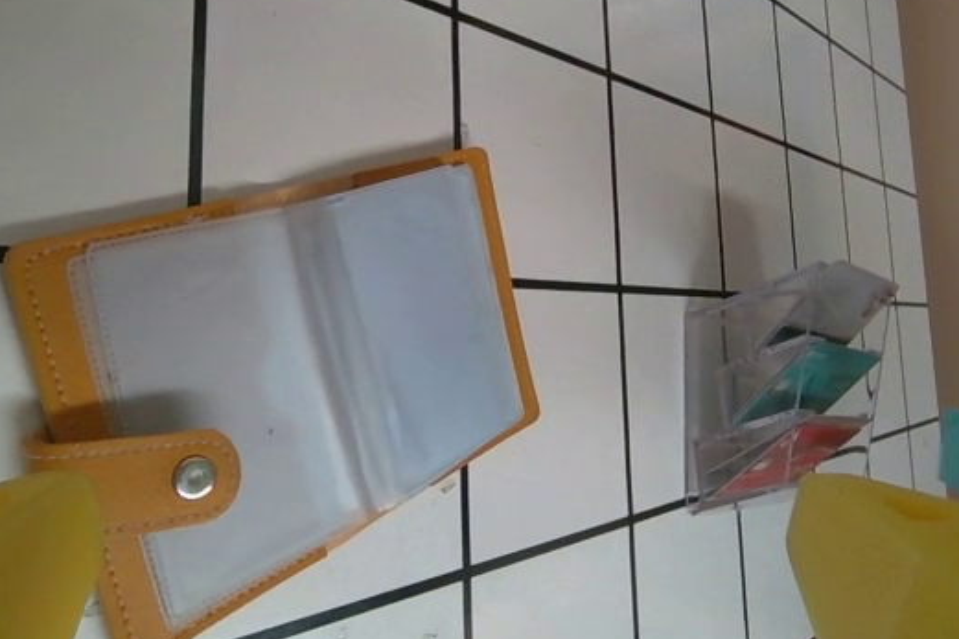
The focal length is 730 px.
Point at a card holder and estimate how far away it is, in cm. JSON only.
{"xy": [330, 325], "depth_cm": 21.3}
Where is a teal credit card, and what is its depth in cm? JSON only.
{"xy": [812, 383], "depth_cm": 33.3}
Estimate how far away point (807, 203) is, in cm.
48.6
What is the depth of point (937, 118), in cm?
70.0
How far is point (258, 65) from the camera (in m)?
0.214
